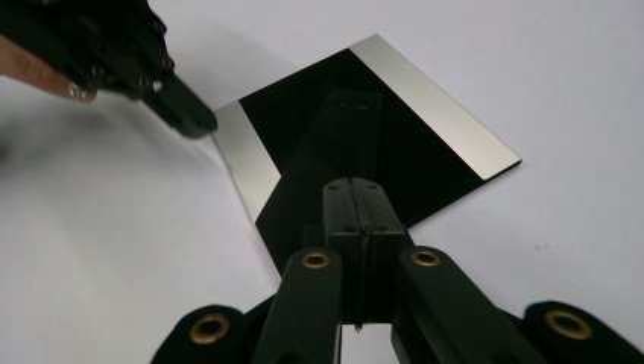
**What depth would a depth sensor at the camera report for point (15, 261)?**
0.217 m

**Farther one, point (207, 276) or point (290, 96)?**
point (290, 96)

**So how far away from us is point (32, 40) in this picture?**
0.159 m

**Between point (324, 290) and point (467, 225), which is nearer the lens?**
point (324, 290)

